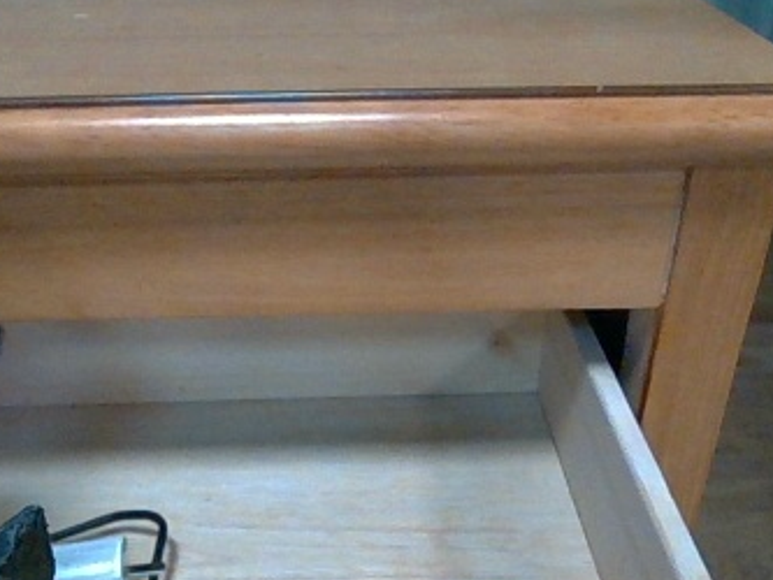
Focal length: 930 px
The side offset from the fingertips to the drawer @ (627, 525) works out to 0.103 m to the right.
Along the gripper's pointing direction, the drawer @ (627, 525) lies ahead of the fingertips by 0.194 m.
